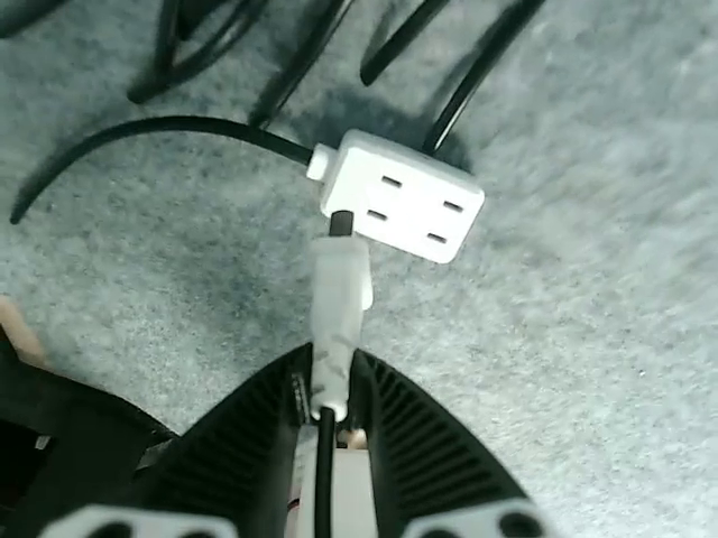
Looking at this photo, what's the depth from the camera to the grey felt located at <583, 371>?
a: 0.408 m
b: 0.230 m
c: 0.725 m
b
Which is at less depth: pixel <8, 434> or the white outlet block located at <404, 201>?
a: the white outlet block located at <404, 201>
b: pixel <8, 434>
a
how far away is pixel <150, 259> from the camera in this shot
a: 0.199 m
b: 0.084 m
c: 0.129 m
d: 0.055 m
a
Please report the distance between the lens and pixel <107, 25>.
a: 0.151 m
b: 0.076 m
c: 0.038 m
a
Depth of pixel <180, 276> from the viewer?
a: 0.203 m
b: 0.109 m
a
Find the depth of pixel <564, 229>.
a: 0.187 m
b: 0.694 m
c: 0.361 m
a
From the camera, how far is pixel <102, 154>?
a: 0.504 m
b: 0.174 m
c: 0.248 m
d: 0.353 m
b
